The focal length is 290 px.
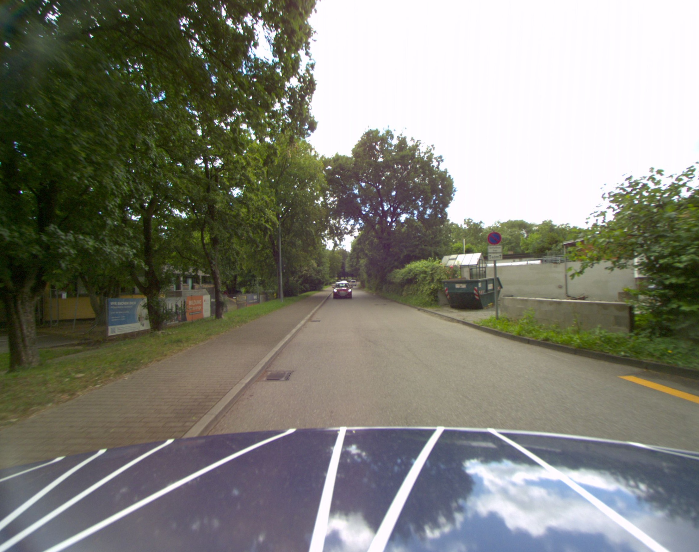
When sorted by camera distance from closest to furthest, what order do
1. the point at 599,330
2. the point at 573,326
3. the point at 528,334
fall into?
the point at 599,330 → the point at 573,326 → the point at 528,334

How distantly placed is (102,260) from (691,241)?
35.6 ft

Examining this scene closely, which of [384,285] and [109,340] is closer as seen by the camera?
[109,340]

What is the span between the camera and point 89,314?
1716cm

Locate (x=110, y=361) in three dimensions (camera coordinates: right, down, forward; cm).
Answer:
(-485, 173, 572)

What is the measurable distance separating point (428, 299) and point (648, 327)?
35.4 feet

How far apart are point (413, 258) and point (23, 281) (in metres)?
28.6

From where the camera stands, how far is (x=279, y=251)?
22094 mm

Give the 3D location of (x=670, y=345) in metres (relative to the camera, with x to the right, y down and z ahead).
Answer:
(5.63, 1.21, 5.13)

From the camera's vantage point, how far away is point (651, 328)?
16.9ft

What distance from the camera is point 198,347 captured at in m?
6.88

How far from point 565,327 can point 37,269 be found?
1110 cm

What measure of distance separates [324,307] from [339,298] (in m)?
9.62

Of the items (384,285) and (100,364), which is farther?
(384,285)

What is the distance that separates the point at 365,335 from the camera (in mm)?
8918

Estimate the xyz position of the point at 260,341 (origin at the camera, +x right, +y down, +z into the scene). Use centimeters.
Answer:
(-245, 179, 783)

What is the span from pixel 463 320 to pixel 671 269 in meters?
6.52

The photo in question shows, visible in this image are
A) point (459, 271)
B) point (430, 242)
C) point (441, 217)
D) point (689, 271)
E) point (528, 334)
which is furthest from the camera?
point (441, 217)

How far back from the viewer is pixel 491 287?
14.7 meters

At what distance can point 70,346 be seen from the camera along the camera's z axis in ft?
38.8

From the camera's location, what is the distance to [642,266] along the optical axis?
17.4 ft

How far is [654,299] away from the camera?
5.19m

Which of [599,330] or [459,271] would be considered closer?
[599,330]
